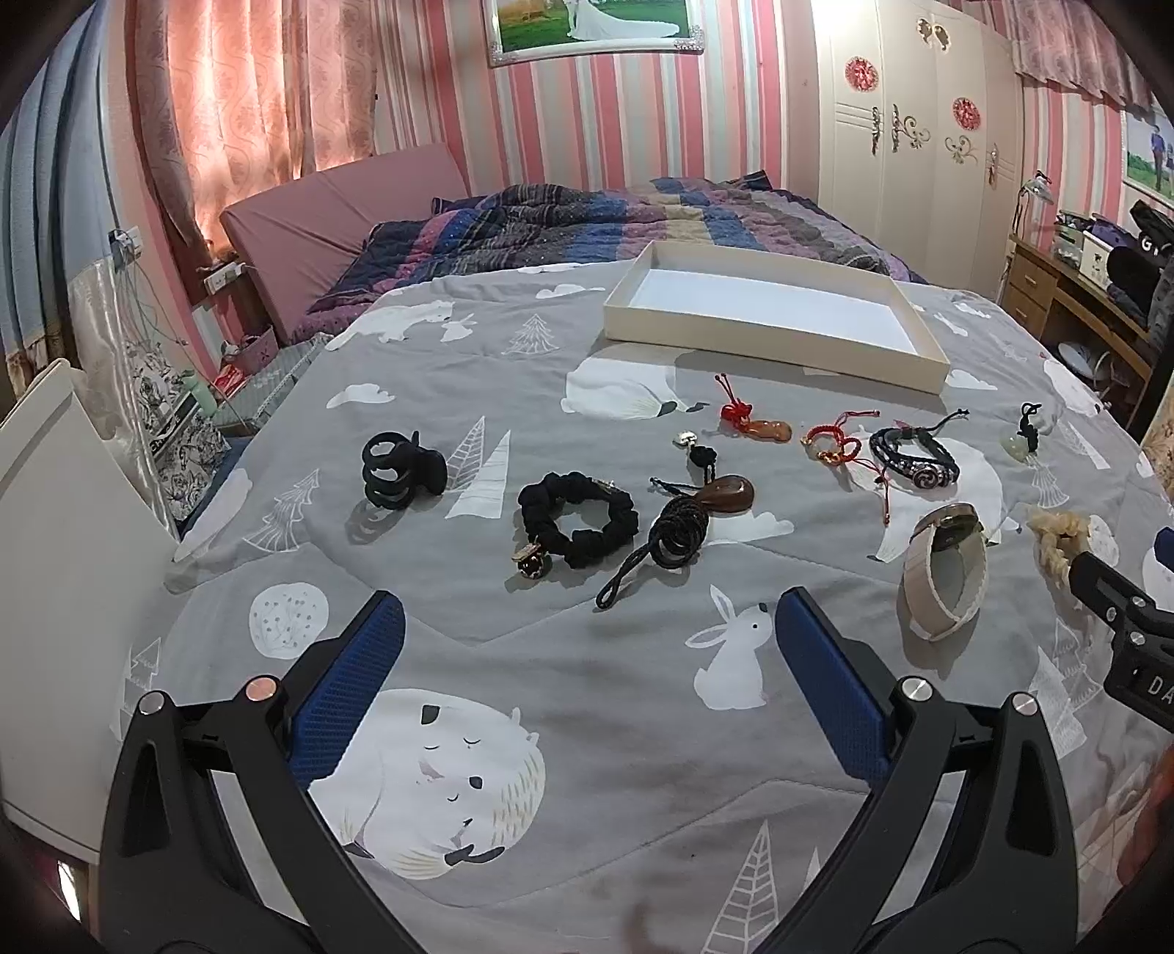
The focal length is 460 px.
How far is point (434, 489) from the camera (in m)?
0.277
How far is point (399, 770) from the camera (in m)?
0.154
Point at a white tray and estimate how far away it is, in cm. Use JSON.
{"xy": [748, 303], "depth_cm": 45.9}
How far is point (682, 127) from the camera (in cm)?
224.8
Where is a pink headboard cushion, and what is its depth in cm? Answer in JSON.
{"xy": [299, 233], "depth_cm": 128.2}
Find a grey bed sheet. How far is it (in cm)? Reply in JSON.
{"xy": [556, 773], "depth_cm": 15.6}
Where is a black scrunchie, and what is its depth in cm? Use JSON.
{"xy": [585, 548], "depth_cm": 22.6}
